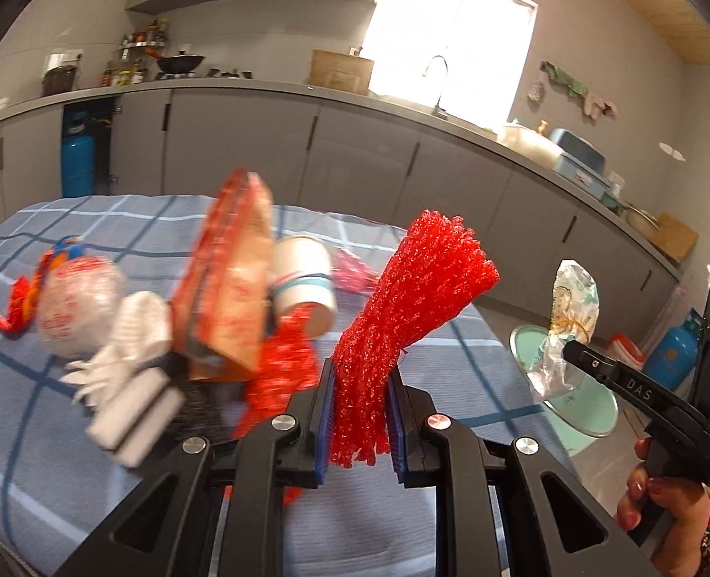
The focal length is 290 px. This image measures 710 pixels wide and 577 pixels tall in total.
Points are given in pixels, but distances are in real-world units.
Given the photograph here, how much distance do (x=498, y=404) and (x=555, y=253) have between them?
1.32 m

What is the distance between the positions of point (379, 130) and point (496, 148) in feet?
1.63

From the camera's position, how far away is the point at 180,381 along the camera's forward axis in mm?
145

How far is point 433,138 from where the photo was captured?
1.06 m

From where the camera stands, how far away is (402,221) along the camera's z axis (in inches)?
50.27

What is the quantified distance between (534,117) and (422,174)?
103.6 cm

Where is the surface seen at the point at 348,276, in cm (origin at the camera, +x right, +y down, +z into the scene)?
(-0.8, -1.4, 33.6)

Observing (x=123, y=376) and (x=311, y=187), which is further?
(x=311, y=187)

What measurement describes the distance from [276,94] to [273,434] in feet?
4.42

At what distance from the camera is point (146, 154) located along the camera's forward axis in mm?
1212

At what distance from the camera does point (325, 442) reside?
7.2 centimetres

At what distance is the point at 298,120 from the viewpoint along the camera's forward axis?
109.3 centimetres

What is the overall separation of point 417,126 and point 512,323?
1087 mm

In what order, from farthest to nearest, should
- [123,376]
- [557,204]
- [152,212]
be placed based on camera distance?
[557,204]
[152,212]
[123,376]

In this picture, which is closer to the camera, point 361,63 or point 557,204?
point 557,204

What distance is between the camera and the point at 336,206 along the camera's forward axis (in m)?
1.28

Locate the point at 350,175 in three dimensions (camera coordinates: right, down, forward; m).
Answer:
(-0.018, -0.486, 1.197)

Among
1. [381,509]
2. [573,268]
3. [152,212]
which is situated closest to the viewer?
[381,509]

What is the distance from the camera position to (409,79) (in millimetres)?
1373

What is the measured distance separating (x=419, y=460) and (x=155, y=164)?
178.0 cm

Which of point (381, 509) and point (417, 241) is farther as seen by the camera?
point (381, 509)

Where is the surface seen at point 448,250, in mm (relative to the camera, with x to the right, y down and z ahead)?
(34, -14, 103)

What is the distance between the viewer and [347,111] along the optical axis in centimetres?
105.2
